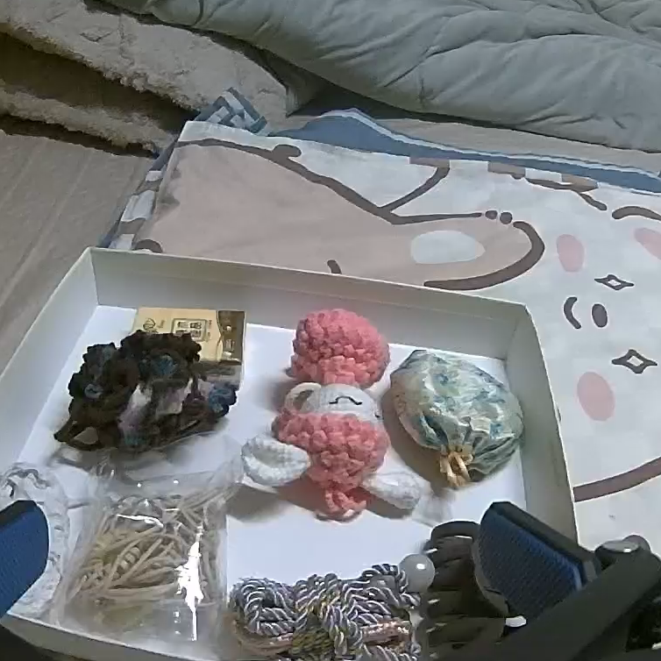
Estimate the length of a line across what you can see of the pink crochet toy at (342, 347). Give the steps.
True size ≈ 5.5 cm
Endpoints: (294, 343), (388, 351)
Apparent size = √((388 − 294)² + (351 − 343)²) = 94 px
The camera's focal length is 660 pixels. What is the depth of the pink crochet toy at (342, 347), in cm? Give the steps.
Depth = focal length × true size ÷ apparent size = 660 × 5.5 ÷ 94 = 38.6 cm
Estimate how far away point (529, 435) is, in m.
0.379
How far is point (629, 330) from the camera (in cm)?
46.2
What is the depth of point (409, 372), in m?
0.393
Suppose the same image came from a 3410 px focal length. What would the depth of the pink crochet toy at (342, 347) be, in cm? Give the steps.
Depth = focal length × true size ÷ apparent size = 3410 × 5.5 ÷ 94 = 199.5 cm
